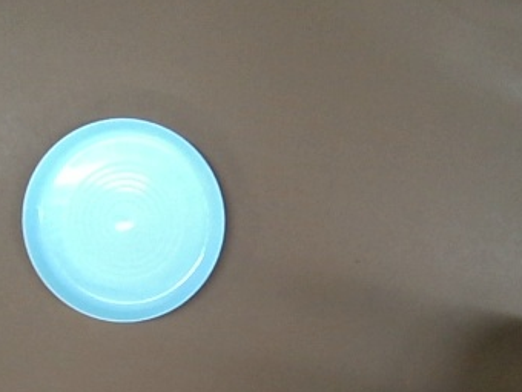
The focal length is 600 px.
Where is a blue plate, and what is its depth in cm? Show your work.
Pixel: (122, 211)
Edge pixels: (124, 119), (124, 322)
Apparent span = 322 - 119 = 203 px
True span ~ 18.6 cm
Depth = focal length * true span / apparent span = 600 * 18.6 / 203 = 55.0 cm
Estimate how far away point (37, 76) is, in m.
0.550
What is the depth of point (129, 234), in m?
0.559
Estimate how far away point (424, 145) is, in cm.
54.9
